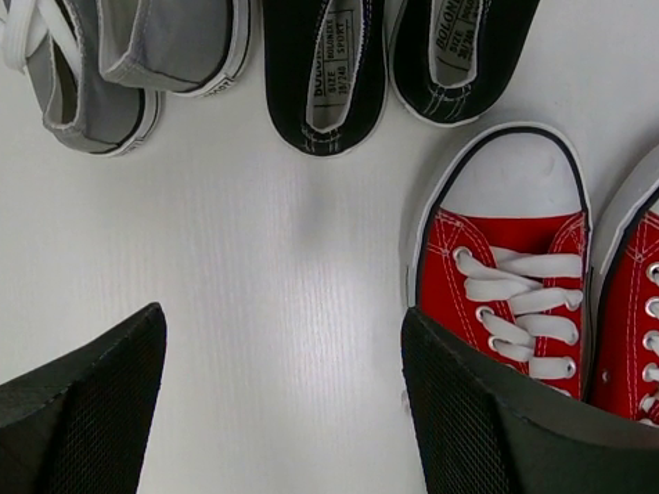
The distance from the camera to point (489, 483) comes out to 0.084 m.
The z-distance from the camera to point (175, 468) is 0.349 m.
The distance between the lens and point (148, 318) is 0.130 m.
